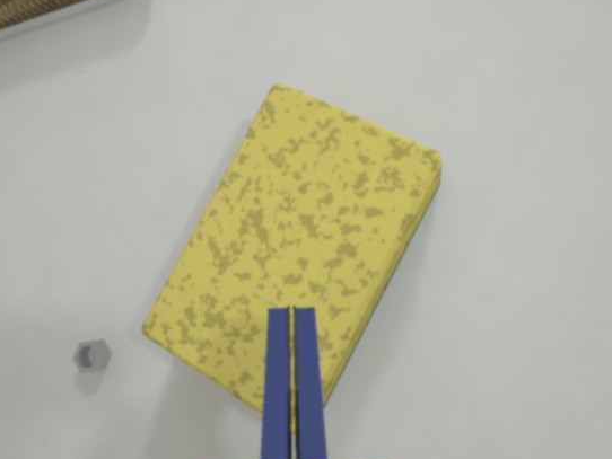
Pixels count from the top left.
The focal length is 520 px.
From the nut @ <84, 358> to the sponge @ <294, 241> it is 11.8 centimetres.
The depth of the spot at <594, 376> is 18.5 centimetres.
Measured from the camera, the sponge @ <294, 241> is 17.8 centimetres away.
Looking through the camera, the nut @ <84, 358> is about 22.9 centimetres away.
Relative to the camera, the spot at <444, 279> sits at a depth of 20.1 centimetres.
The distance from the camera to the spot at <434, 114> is 21.0 centimetres.
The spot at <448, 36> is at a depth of 21.2 centimetres.
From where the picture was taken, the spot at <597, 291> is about 18.8 centimetres away.
